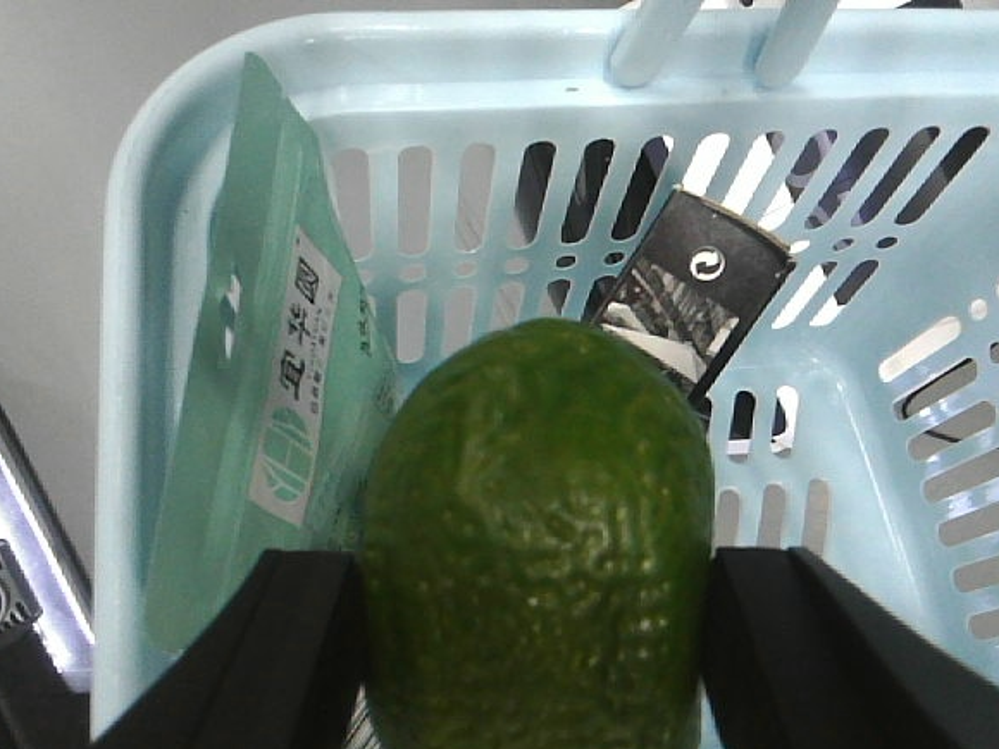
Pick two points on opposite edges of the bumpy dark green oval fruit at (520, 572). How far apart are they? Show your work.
Actual size ~ 4.6 cm
Endpoints: (362, 572), (707, 572)
Size in pixels = 707 - 362 = 345 px
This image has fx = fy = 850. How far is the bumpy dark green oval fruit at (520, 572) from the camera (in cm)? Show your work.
Depth = focal length * actual size / size in pixels = 850 * 4.6 / 345 = 11.3 cm
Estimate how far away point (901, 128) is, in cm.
26.0
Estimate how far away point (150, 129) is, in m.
0.17
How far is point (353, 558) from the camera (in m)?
0.11
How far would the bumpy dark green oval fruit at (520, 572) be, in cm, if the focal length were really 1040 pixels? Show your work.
Depth = focal length * actual size / size in pixels = 1040 * 4.6 / 345 = 13.9 cm
